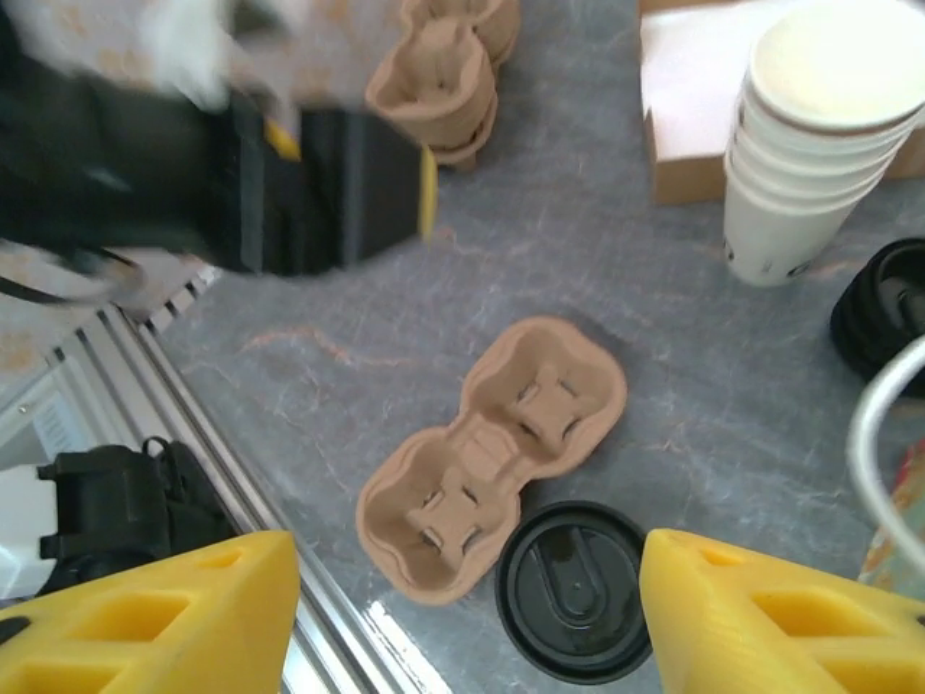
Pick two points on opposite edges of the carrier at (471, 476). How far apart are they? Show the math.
Real size ≈ 21.1 cm
Endpoints: (383, 574), (594, 343)
Size in the image = sqrt((594 - 383)^2 + (574 - 343)^2) = 313 px
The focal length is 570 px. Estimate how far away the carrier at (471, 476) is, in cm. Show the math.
Depth = focal length * real size / size in the image = 570 * 21.1 / 313 = 38.4 cm
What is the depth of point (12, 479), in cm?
31.8
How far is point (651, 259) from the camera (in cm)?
46.3
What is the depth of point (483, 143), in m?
0.512
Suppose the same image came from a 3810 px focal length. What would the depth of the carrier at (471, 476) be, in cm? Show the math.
Depth = focal length * real size / size in the image = 3810 * 21.1 / 313 = 256.8 cm
